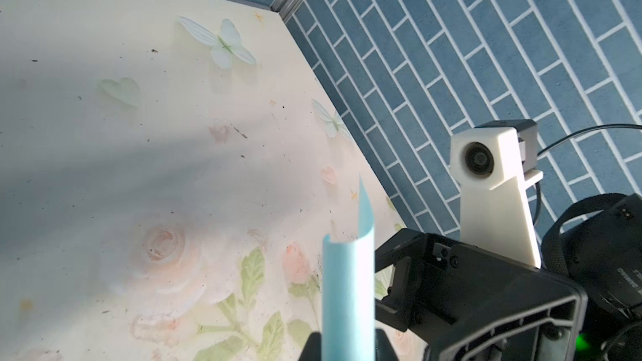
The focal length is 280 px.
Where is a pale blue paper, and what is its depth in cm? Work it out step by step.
Pixel: (349, 333)
Edge pixels: (322, 293), (373, 293)
Size in the image = 373 - 322 = 51 px
Actual size: about 1.4 cm
Depth = focal length * actual size / size in the image = 280 * 1.4 / 51 = 7.7 cm
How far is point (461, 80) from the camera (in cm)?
52.0
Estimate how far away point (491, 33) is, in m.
0.478
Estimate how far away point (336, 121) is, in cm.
58.1
